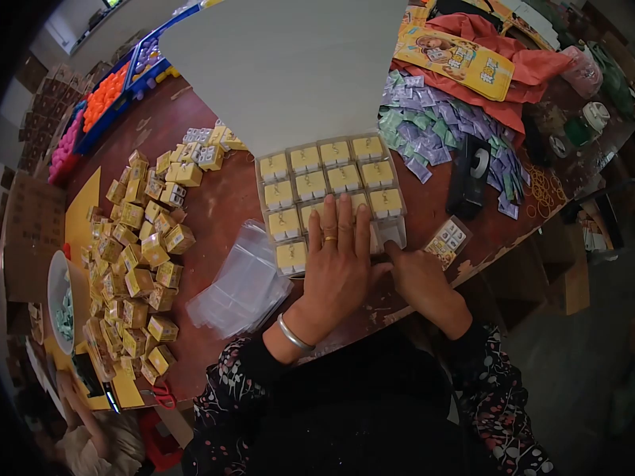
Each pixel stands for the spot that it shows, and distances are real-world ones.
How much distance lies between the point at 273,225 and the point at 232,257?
121mm

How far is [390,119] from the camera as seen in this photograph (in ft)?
1.436

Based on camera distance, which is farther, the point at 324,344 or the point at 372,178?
the point at 324,344

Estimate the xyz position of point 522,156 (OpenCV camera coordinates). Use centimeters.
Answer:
(47.7, -20.1, 39.9)

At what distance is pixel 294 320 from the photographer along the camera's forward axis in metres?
0.281

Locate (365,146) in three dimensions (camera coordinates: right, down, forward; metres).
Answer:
(0.074, -0.146, 0.363)

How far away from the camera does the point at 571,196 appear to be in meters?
0.355

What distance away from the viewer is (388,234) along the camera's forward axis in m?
0.411

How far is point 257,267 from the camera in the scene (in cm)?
41.1

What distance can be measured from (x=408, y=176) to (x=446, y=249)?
0.160m

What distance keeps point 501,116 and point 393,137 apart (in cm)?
25.6

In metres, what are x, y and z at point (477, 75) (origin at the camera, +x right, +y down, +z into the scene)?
(0.338, -0.367, 0.361)

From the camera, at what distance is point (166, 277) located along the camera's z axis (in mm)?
417

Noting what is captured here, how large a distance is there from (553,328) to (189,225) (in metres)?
1.381

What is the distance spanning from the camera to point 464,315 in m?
0.283

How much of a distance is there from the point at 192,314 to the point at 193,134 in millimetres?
384

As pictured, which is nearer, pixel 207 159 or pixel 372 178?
pixel 372 178

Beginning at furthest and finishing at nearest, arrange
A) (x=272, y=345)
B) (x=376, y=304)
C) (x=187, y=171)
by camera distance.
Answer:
(x=187, y=171) > (x=376, y=304) > (x=272, y=345)

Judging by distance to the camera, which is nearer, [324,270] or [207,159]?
[324,270]

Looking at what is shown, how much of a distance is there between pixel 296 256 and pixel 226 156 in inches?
11.73

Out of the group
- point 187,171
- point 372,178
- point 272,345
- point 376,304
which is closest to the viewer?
point 272,345

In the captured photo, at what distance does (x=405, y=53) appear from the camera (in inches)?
16.29

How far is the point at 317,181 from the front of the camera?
36.6 cm
